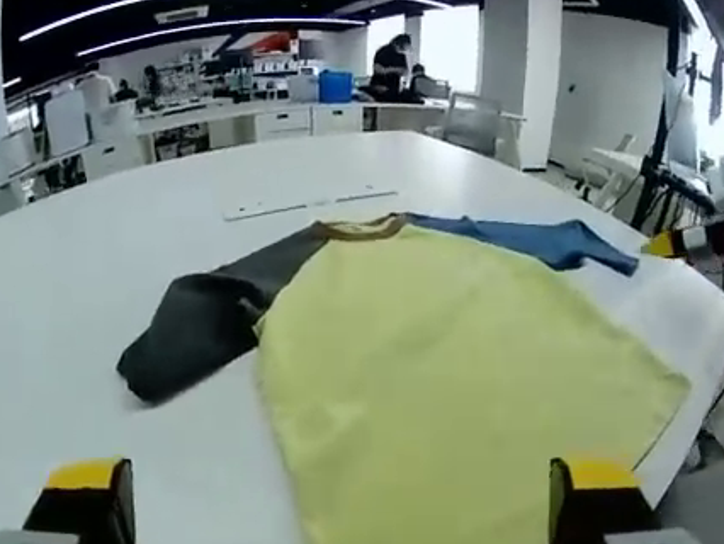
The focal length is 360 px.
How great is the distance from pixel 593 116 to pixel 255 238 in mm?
5380

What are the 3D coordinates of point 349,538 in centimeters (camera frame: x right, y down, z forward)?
(-0.4, 13.9, 15.1)

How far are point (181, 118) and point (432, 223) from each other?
8.320 ft

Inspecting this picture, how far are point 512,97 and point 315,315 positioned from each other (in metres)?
4.647

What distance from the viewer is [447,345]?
28.6 cm

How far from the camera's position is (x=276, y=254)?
40.9 centimetres

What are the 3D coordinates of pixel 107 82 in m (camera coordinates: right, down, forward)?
(-2.848, -2.329, 2.956)

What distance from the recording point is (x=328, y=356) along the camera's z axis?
27.1cm

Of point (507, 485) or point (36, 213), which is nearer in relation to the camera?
point (507, 485)

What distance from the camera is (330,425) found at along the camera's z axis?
0.710 ft

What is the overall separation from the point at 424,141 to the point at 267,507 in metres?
1.096

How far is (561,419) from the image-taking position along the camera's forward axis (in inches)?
8.69

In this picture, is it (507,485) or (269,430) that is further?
(269,430)

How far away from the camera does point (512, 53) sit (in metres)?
3.626

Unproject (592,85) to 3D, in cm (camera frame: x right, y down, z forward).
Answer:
(326.9, -272.7, 380.2)

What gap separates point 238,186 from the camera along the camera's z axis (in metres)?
0.652

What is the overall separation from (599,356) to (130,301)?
0.480 meters

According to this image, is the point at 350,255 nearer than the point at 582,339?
No

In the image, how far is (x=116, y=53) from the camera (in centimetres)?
445.1

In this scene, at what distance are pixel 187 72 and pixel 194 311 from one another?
255.08 inches

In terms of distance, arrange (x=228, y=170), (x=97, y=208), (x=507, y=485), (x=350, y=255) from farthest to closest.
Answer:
(x=228, y=170) → (x=97, y=208) → (x=350, y=255) → (x=507, y=485)

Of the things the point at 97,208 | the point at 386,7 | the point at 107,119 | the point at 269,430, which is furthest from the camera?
the point at 386,7

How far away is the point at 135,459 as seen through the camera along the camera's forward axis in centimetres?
17.8
